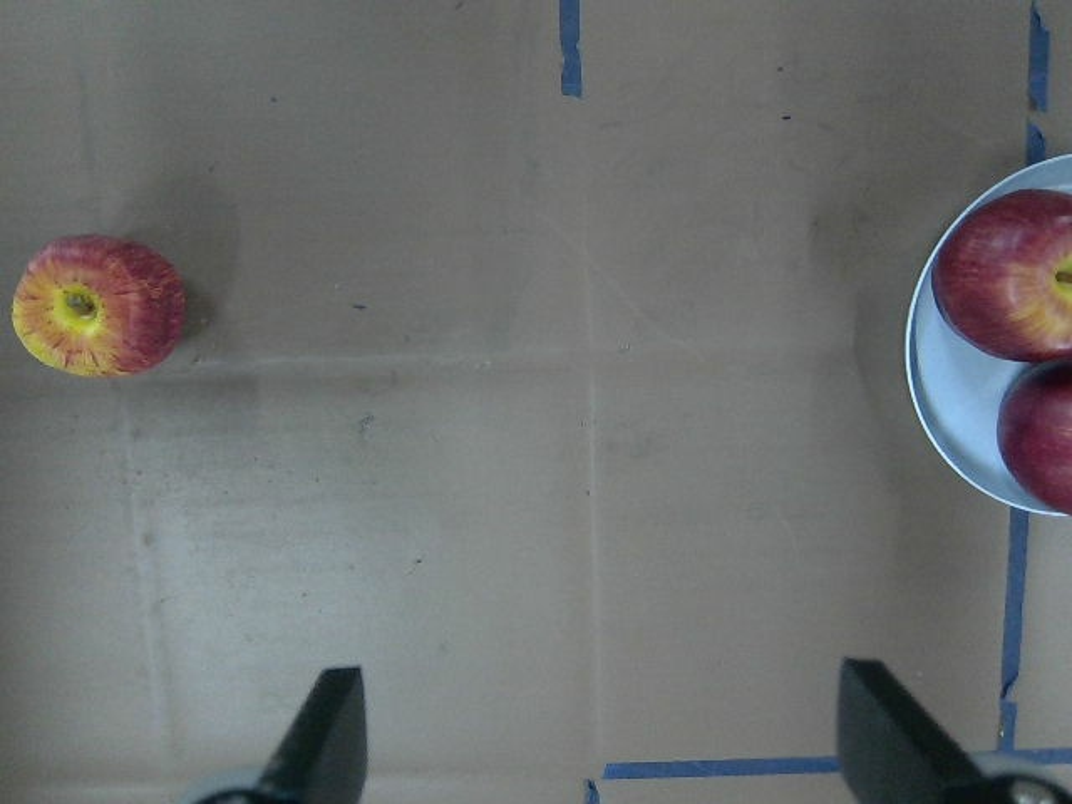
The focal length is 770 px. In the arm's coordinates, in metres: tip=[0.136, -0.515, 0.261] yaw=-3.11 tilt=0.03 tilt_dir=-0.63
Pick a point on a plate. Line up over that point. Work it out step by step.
Plate: at (958, 384)
Spot straight below the gripper: (574, 473)
Error right in the image ≈ 0.200 m
Error up in the image ≈ 0.045 m
Image right, in the arm's axes = (cos(yaw), sin(yaw)) = (cos(-3.11), sin(-3.11)) = (-1.000, -0.032)
Image up, in the arm's axes = (-sin(yaw), cos(yaw)) = (0.032, -1.000)
Move = error right × image right + error up × image up = 0.200 × (-1.000, -0.032) + 0.045 × (0.032, -1.000) = (-0.199, -0.051) m
Target = tip + move = (0.136, -0.515) + (-0.199, -0.051) = (-0.063, -0.566) m
Distance to move = √((-0.199)² + (-0.051)²) = 0.205 m
Lined up before the move (within 0.02 m)? 0.205 ≥ 0.02, so no
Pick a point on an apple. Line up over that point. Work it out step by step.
Apple: at (97, 309)
Spot straight below the gripper: (574, 473)
Error right in the image ≈ -0.214 m
Error up in the image ≈ 0.089 m
Image right, in the arm's axes = (cos(yaw), sin(yaw)) = (cos(-3.11), sin(-3.11)) = (-1.000, -0.032)
Image up, in the arm's axes = (-sin(yaw), cos(yaw)) = (0.032, -1.000)
Move = error right × image right + error up × image up = -0.214 × (-1.000, -0.032) + 0.089 × (0.032, -1.000) = (0.217, -0.082) m
Target = tip + move = (0.136, -0.515) + (0.217, -0.082) = (0.353, -0.597) m
Distance to move = √(0.217² + (-0.082)²) = 0.232 m
Lined up before the move (within 0.02 m)? 0.232 ≥ 0.02, so no
